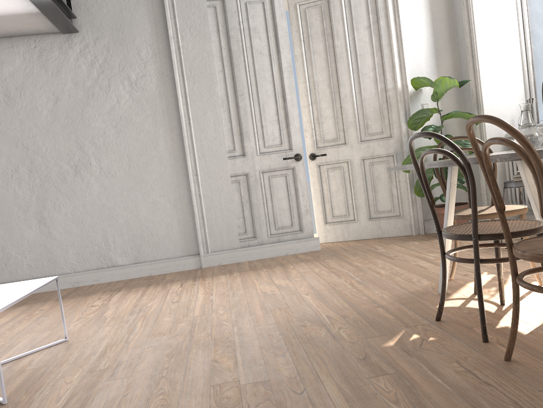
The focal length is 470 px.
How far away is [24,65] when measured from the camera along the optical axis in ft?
14.8

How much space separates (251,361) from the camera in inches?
83.4

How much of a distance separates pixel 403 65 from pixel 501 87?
987 millimetres

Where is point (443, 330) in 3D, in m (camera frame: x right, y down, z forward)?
(0.80, 0.57, 2.18)

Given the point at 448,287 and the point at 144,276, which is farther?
the point at 144,276

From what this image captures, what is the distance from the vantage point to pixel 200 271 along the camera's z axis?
4.60m

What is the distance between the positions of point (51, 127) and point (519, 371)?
4403mm

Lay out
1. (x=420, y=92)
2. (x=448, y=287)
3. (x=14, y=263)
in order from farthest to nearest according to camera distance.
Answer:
(x=420, y=92) > (x=14, y=263) > (x=448, y=287)

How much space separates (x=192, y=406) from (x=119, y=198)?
3275 mm

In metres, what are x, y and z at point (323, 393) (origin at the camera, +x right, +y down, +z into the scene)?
(0.19, 0.68, 1.72)

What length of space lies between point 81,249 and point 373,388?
12.2 feet

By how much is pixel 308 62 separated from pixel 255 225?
6.28 ft

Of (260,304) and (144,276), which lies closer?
(260,304)

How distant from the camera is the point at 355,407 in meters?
1.59

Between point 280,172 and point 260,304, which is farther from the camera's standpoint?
point 280,172

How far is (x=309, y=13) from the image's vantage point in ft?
17.0

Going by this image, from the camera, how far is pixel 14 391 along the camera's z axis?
2.13 meters

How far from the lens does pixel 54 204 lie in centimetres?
461

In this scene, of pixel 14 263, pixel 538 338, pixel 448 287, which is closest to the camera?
pixel 538 338

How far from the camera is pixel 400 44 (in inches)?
194

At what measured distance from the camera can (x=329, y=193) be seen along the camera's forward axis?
5.29m

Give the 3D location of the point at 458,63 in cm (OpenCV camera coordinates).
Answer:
(200, -154, 503)

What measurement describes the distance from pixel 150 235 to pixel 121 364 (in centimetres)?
253
